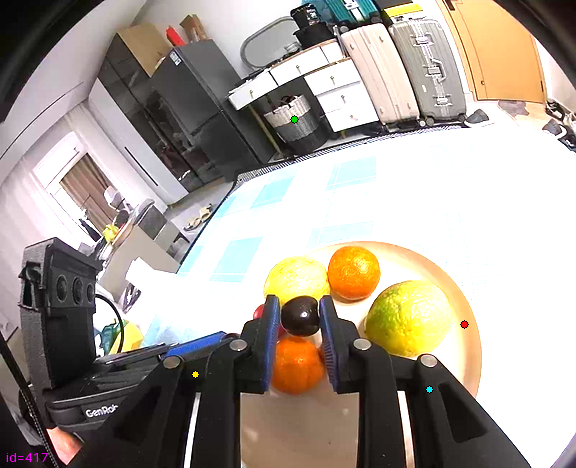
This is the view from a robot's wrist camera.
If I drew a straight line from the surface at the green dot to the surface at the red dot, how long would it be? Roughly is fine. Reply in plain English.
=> Looks like 167 cm.
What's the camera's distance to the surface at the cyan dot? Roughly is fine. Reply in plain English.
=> Roughly 5 cm from the viewpoint.
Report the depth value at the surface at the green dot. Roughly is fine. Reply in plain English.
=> Depth: 143 cm.
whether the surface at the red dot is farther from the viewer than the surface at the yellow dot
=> yes
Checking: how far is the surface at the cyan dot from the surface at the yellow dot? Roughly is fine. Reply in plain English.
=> I'd say 8 cm.
